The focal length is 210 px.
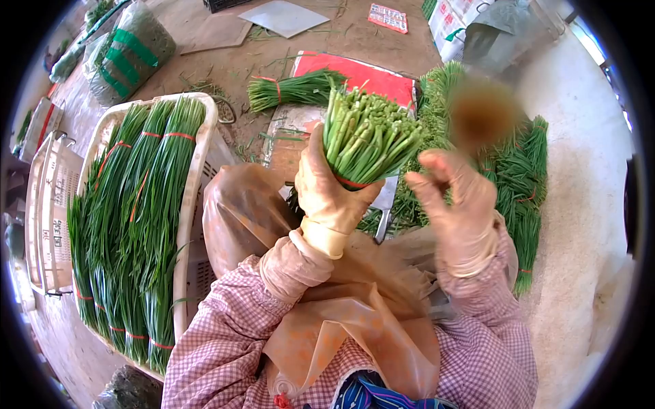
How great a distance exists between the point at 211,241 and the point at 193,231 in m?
0.13

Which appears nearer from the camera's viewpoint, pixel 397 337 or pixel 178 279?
pixel 397 337

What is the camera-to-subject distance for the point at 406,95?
0.80 metres

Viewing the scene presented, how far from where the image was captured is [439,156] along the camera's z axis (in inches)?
6.12

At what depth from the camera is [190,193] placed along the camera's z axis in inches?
12.84

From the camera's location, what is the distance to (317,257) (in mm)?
250

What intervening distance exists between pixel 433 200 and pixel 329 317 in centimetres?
21.9

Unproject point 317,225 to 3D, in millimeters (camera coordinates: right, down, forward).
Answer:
(-5, 23, 259)

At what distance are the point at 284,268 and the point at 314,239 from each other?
0.171ft

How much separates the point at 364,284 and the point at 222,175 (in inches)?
10.75

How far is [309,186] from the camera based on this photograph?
0.25 m

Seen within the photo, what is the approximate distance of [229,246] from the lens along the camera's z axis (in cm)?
28.4

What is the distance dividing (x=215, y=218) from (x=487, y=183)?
336mm

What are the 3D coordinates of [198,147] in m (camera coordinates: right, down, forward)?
(-0.235, -0.115, 0.340)

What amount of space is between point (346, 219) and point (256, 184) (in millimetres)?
144

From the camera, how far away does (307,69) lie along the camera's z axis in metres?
0.78

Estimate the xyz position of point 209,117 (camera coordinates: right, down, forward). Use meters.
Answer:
(-0.226, -0.179, 0.348)

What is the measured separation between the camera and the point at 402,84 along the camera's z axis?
2.663 ft

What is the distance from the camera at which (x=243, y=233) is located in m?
0.28
